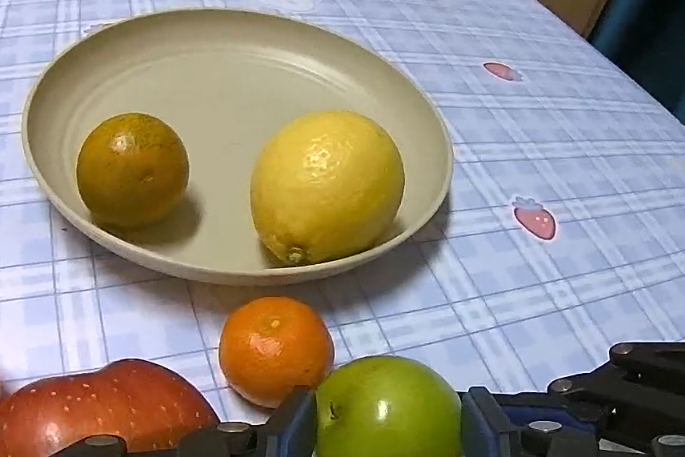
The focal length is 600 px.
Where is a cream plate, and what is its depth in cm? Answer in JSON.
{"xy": [224, 78], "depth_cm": 29.8}
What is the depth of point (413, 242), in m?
0.267
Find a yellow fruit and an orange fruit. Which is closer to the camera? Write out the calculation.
Yellow fruit: pixel (326, 190), depth ≈ 20.1 cm
Orange fruit: pixel (273, 348), depth ≈ 18.0 cm
Depths: 18.0 < 20.1
Closer to the camera: orange fruit
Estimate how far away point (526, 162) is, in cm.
33.8
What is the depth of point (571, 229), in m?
0.306
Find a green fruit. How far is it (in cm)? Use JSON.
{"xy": [388, 427], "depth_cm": 15.5}
